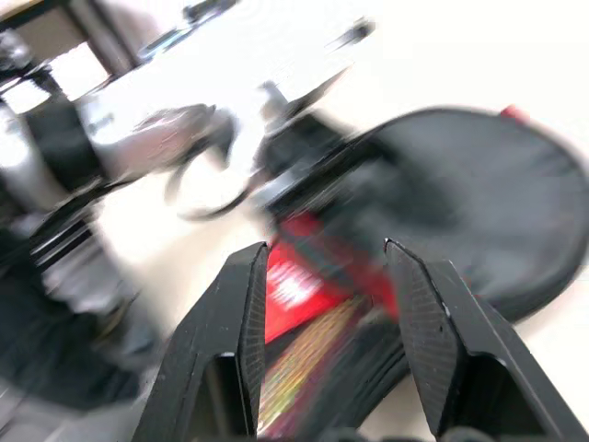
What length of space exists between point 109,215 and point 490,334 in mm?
448

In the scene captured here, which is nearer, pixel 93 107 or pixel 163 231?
pixel 93 107

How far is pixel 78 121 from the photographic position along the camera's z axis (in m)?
0.225

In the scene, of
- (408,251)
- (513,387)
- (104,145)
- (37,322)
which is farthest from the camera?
(37,322)

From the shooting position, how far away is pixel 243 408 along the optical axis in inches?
2.59

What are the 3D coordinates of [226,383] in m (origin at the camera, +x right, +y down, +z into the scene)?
(-0.011, 0.028, 0.063)

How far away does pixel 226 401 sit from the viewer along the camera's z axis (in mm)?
64

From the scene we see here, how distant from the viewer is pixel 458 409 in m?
0.066

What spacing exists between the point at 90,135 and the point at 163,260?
162mm

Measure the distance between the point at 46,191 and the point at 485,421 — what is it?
261mm

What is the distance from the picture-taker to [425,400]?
74 mm

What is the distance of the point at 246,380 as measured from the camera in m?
0.065

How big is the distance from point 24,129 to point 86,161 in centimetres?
3.9

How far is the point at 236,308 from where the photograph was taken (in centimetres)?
6.9

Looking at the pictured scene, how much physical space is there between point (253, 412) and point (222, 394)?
0.034ft

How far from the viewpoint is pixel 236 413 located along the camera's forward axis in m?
0.066

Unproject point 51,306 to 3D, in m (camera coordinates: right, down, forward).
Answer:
(-0.608, 0.219, 0.919)

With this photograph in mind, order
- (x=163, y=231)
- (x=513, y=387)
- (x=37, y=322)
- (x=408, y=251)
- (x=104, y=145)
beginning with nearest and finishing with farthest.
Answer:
(x=513, y=387) → (x=408, y=251) → (x=104, y=145) → (x=163, y=231) → (x=37, y=322)

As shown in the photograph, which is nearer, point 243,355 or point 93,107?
point 243,355

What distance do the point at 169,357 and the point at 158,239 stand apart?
339mm

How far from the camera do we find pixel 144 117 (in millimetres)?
231

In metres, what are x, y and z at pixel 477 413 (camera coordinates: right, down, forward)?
(0.034, 0.035, 0.064)

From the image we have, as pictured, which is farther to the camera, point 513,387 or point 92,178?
point 92,178
